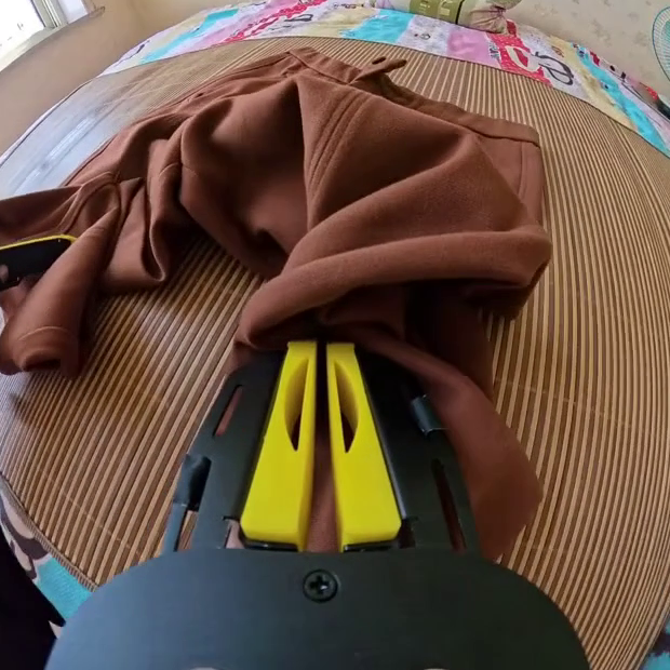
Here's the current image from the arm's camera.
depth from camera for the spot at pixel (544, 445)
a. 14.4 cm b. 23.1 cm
a
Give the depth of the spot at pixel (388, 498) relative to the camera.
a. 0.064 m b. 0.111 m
a
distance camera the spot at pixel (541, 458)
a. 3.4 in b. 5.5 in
b
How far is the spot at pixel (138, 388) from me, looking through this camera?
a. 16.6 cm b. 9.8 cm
a
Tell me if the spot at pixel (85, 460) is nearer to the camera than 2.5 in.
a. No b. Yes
a
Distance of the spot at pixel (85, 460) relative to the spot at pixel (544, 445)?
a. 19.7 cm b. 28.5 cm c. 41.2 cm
b
